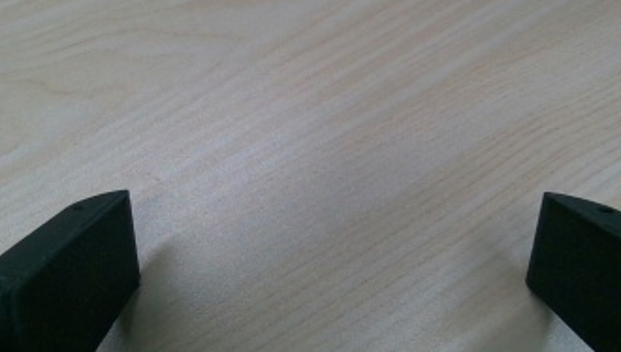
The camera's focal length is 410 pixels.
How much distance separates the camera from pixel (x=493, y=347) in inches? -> Looks like 4.6in.
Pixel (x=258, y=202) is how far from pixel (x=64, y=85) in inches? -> Estimated: 3.6in.
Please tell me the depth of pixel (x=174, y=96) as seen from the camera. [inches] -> Around 5.8in.
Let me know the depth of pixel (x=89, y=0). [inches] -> Close to 6.8in.
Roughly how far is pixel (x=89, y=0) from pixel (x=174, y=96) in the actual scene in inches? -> I'd say 2.8in.
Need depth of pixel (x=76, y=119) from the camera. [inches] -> It's about 5.7in away.
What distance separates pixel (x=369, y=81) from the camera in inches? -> Approximately 6.2in.
